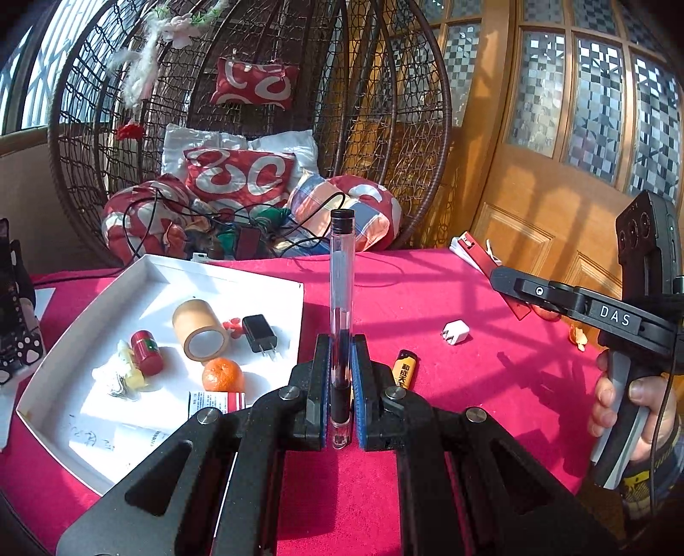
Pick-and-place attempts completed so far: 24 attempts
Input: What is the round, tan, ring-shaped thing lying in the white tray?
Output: It looks like a roll of tape.
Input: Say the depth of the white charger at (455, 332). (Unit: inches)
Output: 13.6 in.
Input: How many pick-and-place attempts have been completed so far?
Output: 24 attempts
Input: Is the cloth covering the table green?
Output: No, it's bright pink.
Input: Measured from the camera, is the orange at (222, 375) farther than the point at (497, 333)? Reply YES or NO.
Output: NO.
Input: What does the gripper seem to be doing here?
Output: It is holding a clear tube with a black cap upright above the table, apparently to move or place it.
